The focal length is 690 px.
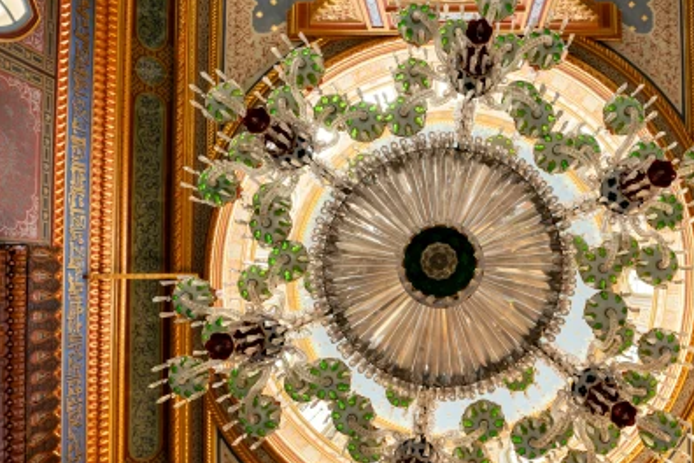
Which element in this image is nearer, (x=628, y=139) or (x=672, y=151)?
(x=628, y=139)

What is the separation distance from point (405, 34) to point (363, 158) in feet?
2.77

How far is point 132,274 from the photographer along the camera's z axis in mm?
7853

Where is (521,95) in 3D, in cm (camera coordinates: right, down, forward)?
(114, -88, 442)

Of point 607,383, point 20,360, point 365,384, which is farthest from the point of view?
point 365,384

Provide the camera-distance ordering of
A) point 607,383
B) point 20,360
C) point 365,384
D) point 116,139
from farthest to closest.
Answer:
point 365,384, point 116,139, point 20,360, point 607,383

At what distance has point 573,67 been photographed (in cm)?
793

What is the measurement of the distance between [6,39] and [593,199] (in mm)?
5479

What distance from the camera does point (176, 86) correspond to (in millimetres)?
8388

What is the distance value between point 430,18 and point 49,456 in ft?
17.9

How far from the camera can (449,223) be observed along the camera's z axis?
453 centimetres

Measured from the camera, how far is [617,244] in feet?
14.2

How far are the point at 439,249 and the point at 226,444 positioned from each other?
525 cm

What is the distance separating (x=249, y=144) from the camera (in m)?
4.63

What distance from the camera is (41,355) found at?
6868mm

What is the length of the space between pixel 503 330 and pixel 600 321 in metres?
0.63

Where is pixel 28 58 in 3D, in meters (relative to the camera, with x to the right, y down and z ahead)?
(-2.92, -1.60, 7.10)

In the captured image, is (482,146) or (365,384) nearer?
(482,146)

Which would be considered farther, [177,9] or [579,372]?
[177,9]

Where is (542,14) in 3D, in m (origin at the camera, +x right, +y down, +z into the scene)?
(2.17, -2.37, 7.53)

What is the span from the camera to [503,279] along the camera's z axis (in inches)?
176

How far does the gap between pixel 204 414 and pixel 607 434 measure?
5686mm

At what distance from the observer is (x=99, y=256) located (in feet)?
25.6
